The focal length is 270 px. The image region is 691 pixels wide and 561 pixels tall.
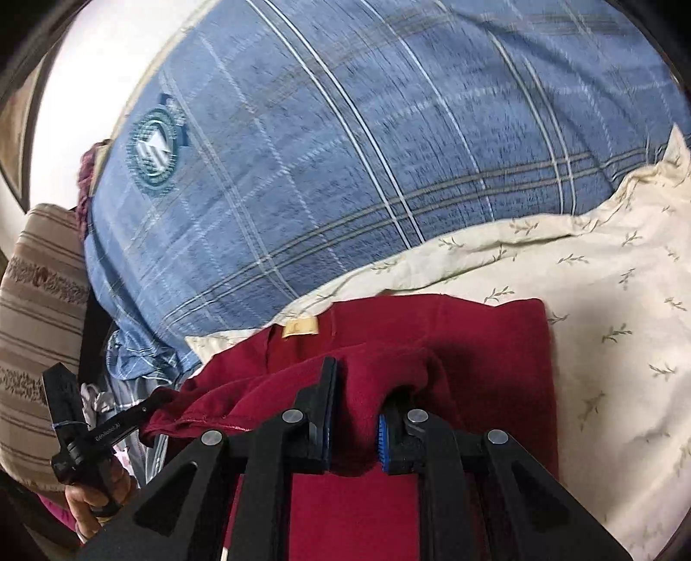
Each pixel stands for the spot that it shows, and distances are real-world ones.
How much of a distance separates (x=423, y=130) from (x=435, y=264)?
0.390 ft

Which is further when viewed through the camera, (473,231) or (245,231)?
(245,231)

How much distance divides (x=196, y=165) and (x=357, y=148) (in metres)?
0.197

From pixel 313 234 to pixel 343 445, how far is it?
0.211 m

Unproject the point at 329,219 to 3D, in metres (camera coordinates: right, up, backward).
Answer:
(-0.019, 0.071, -0.245)

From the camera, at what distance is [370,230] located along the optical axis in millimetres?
241

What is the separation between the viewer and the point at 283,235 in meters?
0.268

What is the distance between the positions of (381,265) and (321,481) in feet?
0.645

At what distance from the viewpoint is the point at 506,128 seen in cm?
15.3

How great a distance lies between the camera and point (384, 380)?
9.2cm

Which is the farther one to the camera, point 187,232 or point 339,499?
point 187,232

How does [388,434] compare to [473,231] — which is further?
[473,231]

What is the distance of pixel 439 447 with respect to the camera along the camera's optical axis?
62 millimetres

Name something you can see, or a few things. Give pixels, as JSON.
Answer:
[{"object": "beige striped cushion", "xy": [39, 311]}]

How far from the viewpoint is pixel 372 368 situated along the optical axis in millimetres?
96

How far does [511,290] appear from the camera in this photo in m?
0.184

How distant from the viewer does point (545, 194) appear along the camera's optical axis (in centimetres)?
17.1

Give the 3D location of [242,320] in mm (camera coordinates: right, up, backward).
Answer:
(-155, -38, -360)
